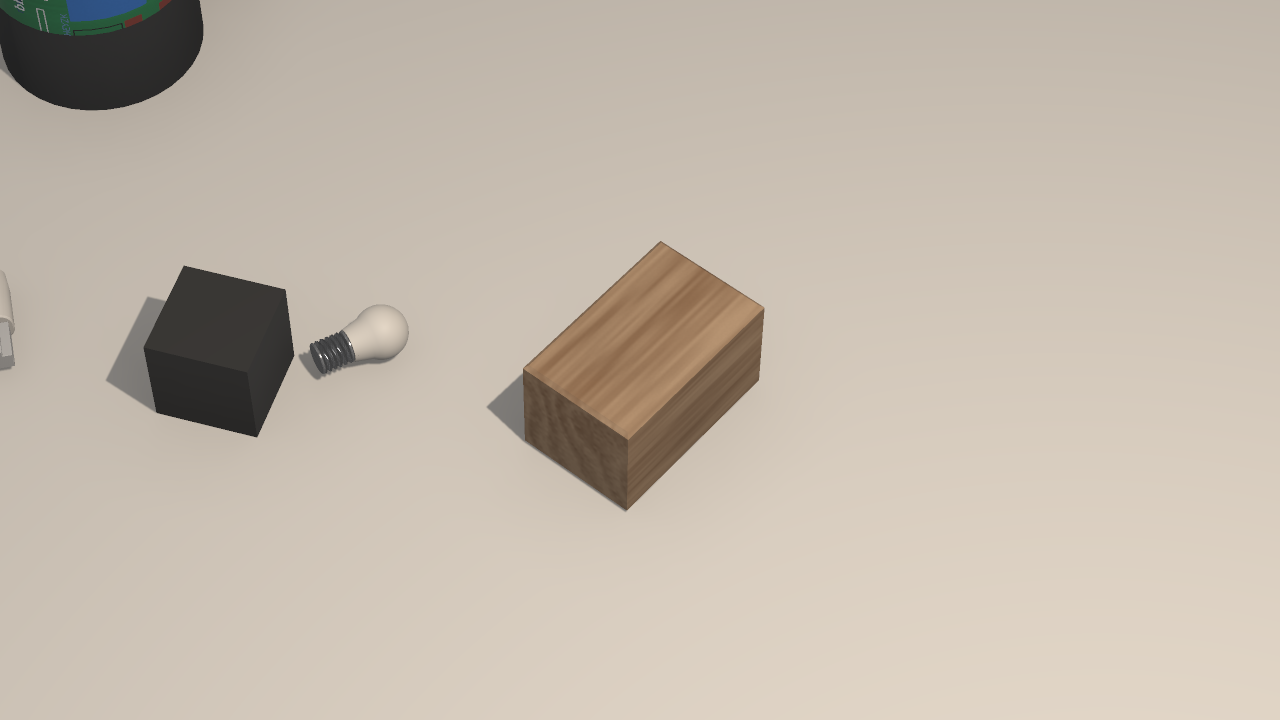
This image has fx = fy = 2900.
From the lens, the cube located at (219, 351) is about 0.96 meters away.
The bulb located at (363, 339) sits 0.99 meters from the camera.
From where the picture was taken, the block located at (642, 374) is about 0.95 meters away.
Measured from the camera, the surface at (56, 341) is 1.01 meters away.
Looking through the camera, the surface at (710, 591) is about 0.95 meters away.
